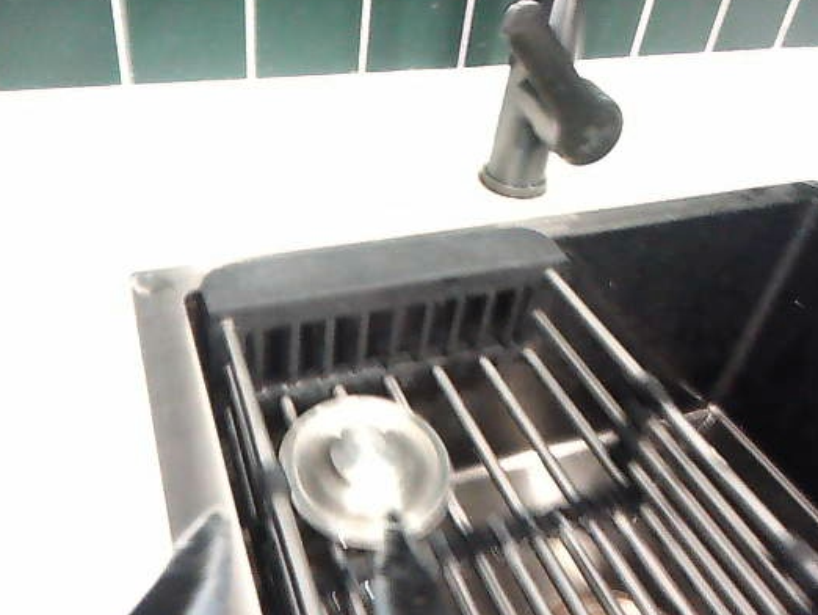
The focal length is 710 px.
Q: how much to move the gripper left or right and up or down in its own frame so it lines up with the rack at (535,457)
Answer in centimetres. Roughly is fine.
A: It's 10 centimetres to the right and 21 centimetres down in the gripper's frame.
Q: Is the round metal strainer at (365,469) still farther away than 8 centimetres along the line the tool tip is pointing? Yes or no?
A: Yes
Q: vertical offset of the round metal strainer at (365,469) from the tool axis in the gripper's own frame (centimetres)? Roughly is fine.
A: It's 18 centimetres down.
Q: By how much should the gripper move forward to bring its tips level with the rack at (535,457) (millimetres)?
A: Around 230 millimetres forward.
